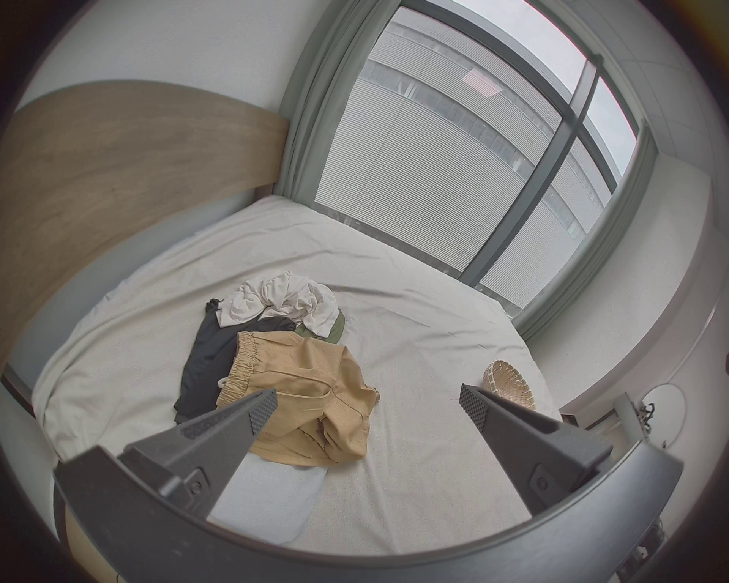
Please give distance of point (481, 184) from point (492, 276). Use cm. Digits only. 71.9
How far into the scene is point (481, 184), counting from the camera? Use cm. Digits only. 115.5
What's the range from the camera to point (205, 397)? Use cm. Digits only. 25.2
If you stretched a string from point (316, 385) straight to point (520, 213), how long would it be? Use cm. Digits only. 163.1
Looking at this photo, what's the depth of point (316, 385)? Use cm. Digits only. 27.4
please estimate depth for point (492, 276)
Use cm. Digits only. 143.3
